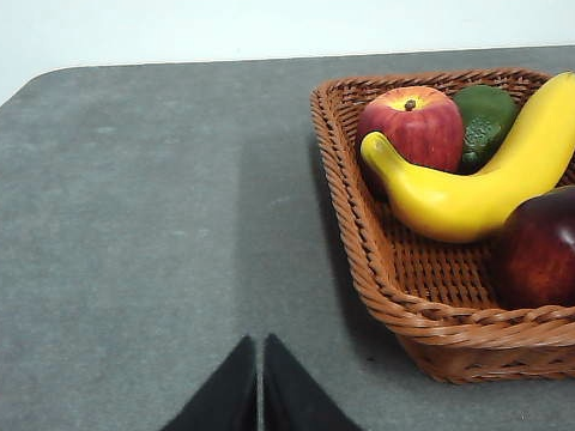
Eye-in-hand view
The depth of pixel (427,60) is 67.7 centimetres.
The segment joining the green fruit at (484,119) and the plum at (567,247) has a length of 15.2 centimetres.
Seen from the camera, of pixel (91,71) and the yellow banana at (492,172) the further one is pixel (91,71).
distance from the red apple at (410,126) to pixel (470,259) is roughly 8.7 centimetres
